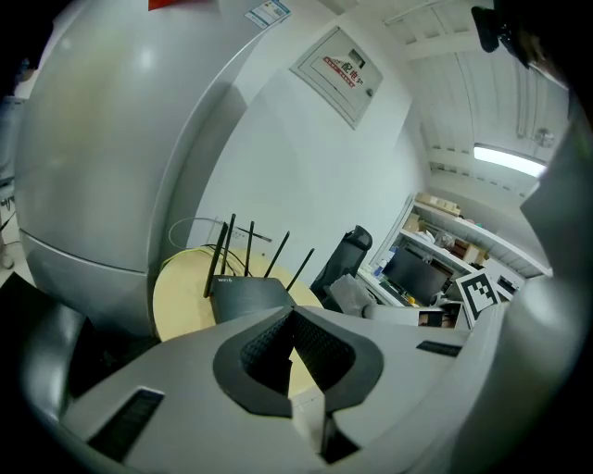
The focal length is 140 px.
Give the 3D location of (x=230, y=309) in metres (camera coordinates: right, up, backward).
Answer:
(-0.151, -0.178, -0.288)

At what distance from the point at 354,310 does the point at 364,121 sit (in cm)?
104.0

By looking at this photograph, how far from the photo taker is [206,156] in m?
0.613

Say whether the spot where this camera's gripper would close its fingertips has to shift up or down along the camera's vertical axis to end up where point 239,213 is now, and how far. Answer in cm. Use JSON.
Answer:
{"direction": "up", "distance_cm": 15.6}

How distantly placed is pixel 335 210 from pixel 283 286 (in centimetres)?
61.9

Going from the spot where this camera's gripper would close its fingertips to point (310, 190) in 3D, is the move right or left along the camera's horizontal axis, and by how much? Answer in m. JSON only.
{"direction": "right", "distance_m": 0.083}

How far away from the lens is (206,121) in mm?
537

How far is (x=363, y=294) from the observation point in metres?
0.191

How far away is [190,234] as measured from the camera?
582mm

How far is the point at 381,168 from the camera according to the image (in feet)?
3.016

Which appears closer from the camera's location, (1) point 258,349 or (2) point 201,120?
(1) point 258,349

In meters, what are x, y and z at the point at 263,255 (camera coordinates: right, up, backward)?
(-0.171, -0.119, -0.754)

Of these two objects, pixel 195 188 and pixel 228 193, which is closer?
pixel 228 193

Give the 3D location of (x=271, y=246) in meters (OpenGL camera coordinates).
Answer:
(-0.131, -0.071, -0.800)

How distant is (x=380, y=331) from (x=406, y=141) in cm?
207.8

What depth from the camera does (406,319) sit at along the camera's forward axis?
131mm

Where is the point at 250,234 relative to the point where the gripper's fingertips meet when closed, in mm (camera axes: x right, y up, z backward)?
(-135, 53, -283)

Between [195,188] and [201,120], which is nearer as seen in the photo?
[201,120]

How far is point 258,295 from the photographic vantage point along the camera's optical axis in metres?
0.384

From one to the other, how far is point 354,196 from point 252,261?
0.786 meters

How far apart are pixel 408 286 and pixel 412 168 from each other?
60.69 inches

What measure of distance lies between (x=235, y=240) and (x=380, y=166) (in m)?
1.123

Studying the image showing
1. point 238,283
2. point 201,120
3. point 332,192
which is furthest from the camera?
point 332,192

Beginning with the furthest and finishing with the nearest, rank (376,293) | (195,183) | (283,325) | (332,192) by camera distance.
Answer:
(376,293) → (332,192) → (195,183) → (283,325)

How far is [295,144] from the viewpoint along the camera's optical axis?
0.611 m

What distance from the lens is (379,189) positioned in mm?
1218

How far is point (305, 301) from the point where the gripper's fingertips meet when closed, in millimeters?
506
